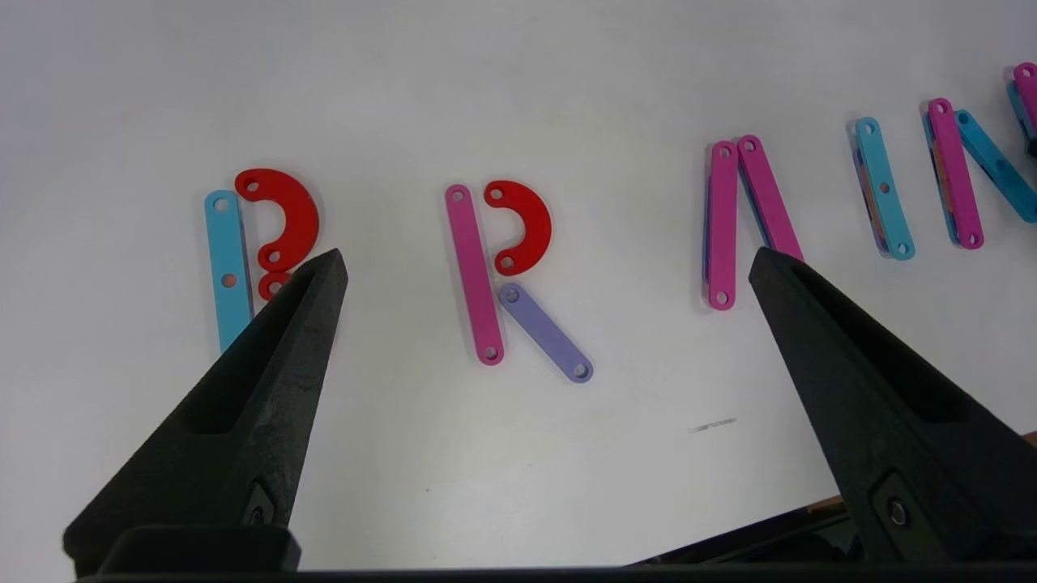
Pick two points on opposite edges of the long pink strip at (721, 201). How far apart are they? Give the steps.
Actual size ≈ 13.1 cm
Opposite edges: (720, 309), (722, 141)
Size in pixels = √((722 − 720)² + (309 − 141)²) = 168 px
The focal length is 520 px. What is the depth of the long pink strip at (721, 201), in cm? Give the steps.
Distance = focal length × actual size ÷ size in pixels = 520 × 13.1 ÷ 168 = 40.5 cm
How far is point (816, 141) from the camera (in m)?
0.425
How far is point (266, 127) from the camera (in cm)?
36.4
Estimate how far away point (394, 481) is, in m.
0.342
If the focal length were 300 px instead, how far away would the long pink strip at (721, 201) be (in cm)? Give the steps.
Distance = focal length × actual size ÷ size in pixels = 300 × 13.1 ÷ 168 = 23.4 cm
